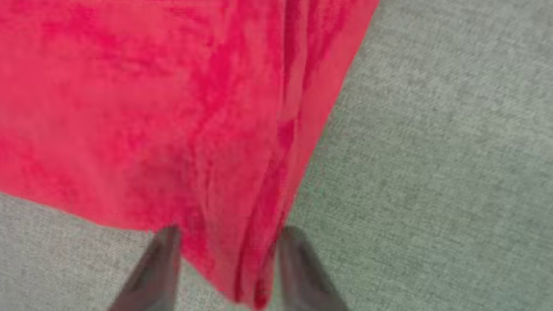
[INFO] depth to the surface at 129,128: 11.3cm
[INFO] the surface at 101,105 z distance from camera: 11.2cm
[INFO] the surface at 476,292 distance from lens: 12.3cm
